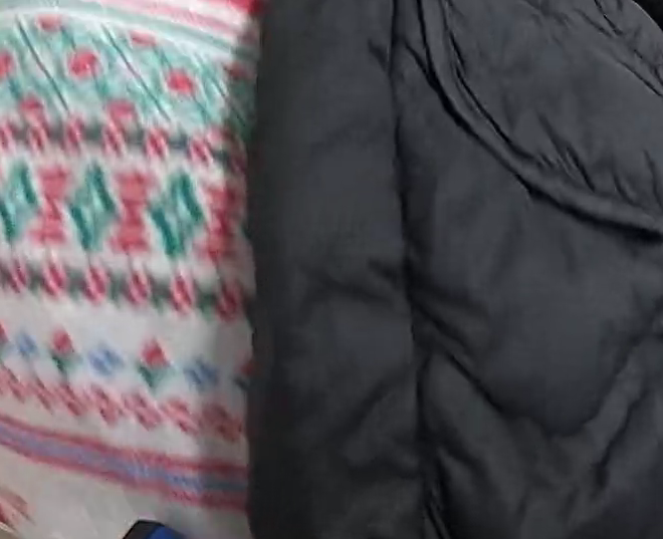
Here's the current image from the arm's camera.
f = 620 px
Q1. In this image, is the black coat at <556, 328> over 6.6 centimetres away from the camera?
Options: Yes | No
A1. Yes

Q2. Given the spot at pixel <198, 297> and the spot at pixel <623, 138>, return the one closer to the camera.
Options: the spot at pixel <198, 297> | the spot at pixel <623, 138>
A2. the spot at pixel <198, 297>

Q3. Estimate depth: the bed at <33, 148>.
Options: 6.2 centimetres | 11.5 centimetres | 21.5 centimetres
A3. 11.5 centimetres

Q4. What's the z-distance of the spot at pixel <130, 319> from the camera?
Options: 11.1 centimetres | 23.4 centimetres | 5.2 centimetres
A4. 11.1 centimetres

Q5. What's the camera depth reading for the spot at pixel <603, 245>?
Options: 14.3 centimetres | 23.7 centimetres | 8.7 centimetres
A5. 14.3 centimetres

Q6. Find the distance between the bed at <33, 148> and the spot at pixel <623, 138>.
Options: 15.4 centimetres | 28.1 centimetres
A6. 15.4 centimetres

Q7. So how far away from us is the spot at pixel <564, 533> in this picture?
Options: 6.7 centimetres | 9.6 centimetres
A7. 9.6 centimetres

Q8. Estimate the camera's range to the spot at pixel <488, 104>.
Options: 29.1 centimetres | 15.2 centimetres | 8.0 centimetres
A8. 15.2 centimetres

